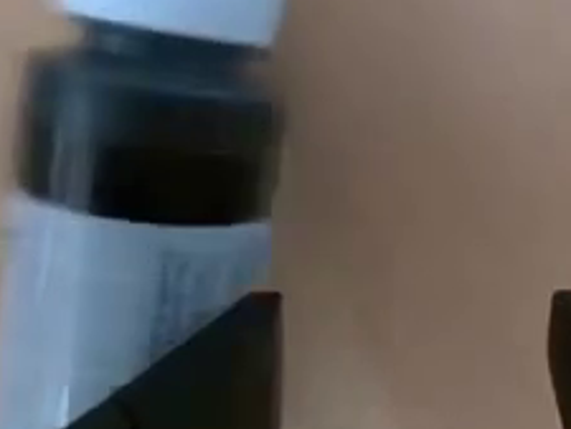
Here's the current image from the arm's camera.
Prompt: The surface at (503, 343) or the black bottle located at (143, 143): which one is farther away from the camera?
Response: the surface at (503, 343)

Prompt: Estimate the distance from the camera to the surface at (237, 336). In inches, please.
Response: 3.5 in

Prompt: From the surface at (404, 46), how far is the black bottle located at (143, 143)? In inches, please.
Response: 1.9 in

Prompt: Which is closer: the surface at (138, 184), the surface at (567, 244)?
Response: the surface at (138, 184)

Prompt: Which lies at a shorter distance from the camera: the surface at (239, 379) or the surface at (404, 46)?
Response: the surface at (239, 379)

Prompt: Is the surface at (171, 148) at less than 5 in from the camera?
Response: yes

